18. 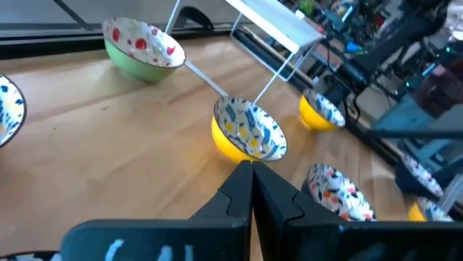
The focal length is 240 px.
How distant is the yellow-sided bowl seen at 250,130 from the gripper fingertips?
About 0.274 m
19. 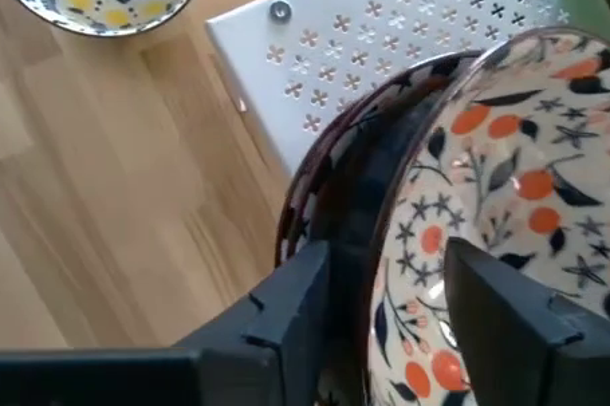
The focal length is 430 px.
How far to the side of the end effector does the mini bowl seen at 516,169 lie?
Right 0.048 m
